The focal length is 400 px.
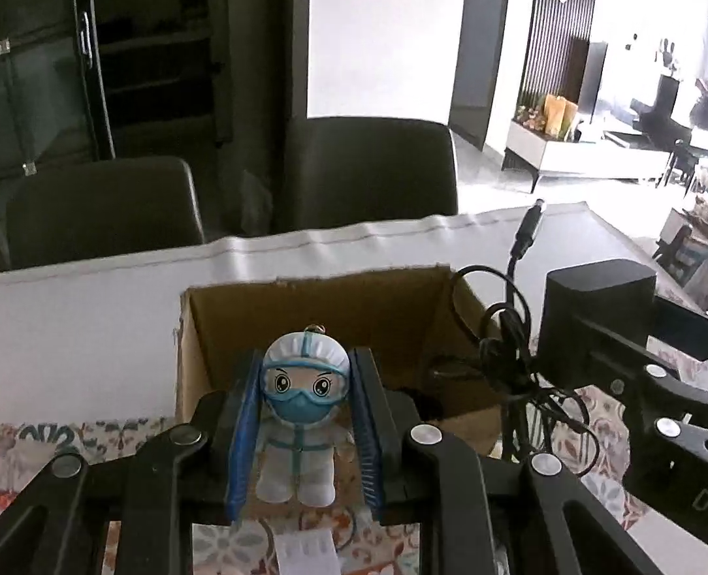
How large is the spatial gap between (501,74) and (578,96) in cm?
68.9

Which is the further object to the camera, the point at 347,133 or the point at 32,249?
the point at 347,133

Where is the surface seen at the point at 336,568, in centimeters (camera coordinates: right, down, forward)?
(-0.7, 23.0, 27.1)

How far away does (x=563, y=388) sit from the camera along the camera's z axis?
133 millimetres

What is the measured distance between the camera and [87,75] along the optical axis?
1.005 meters

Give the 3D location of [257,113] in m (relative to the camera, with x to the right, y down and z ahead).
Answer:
(-0.374, -0.689, 1.454)

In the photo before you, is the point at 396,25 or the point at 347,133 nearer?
the point at 347,133

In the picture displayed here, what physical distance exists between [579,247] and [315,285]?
0.603 m

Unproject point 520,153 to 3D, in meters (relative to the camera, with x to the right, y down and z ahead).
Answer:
(1.191, -0.909, 2.532)

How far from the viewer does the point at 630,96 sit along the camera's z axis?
8.745 feet

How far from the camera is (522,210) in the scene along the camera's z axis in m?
0.768

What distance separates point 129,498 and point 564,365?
138mm

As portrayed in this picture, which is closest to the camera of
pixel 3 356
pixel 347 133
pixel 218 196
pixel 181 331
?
pixel 181 331

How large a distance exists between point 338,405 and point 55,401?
424 millimetres

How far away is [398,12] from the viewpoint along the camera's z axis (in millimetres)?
1164

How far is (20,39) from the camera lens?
0.813 meters

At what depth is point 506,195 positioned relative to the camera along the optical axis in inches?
98.10

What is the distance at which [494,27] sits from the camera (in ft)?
9.250

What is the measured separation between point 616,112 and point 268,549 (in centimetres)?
380.3

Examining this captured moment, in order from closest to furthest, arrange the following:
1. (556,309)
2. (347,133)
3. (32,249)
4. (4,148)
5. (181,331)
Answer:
1. (556,309)
2. (181,331)
3. (32,249)
4. (347,133)
5. (4,148)

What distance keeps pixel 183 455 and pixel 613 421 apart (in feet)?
1.694

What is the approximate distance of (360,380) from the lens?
4.00 inches

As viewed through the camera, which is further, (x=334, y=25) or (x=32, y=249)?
(x=334, y=25)
